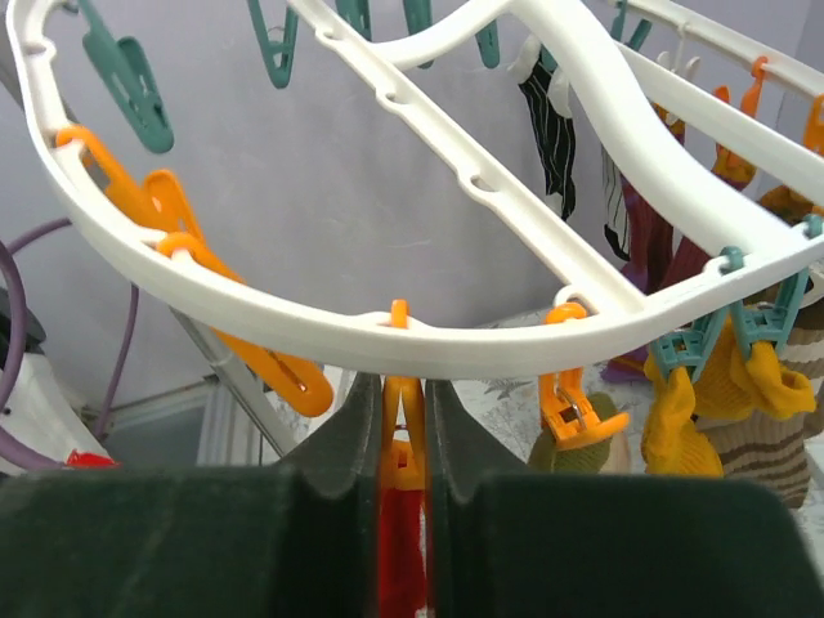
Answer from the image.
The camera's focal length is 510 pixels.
1. how far left or right do the fingers have to go to be in line with the orange clip at (393,457)
Measure in cm. Number only. Use signs: + is right.
-0.3
